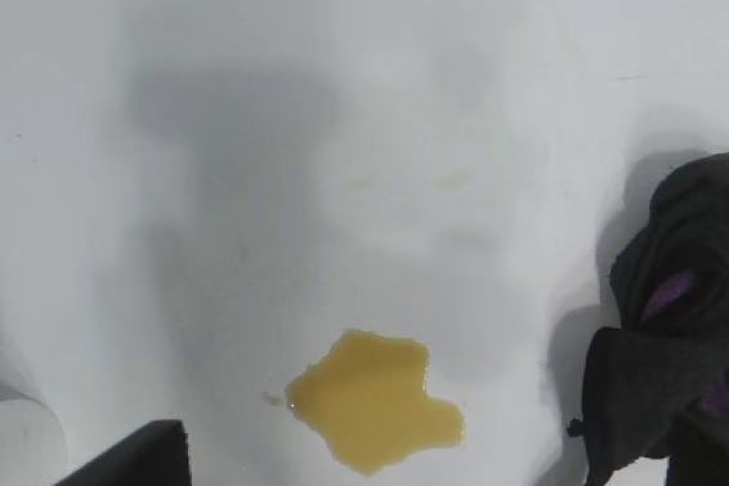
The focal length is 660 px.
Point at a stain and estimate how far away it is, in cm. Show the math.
Pixel: (362, 396)
Opposite edges: (330, 350), (424, 449)
Span in the image = √((424 − 330)² + (449 − 350)²) = 137 px
True span ≈ 5.9 cm
Distance from the camera = focal length × true span ÷ span in the image = 660 × 5.9 ÷ 137 = 28.4 cm
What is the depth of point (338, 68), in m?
0.285
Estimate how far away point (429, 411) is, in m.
0.278
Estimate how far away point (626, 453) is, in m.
0.228
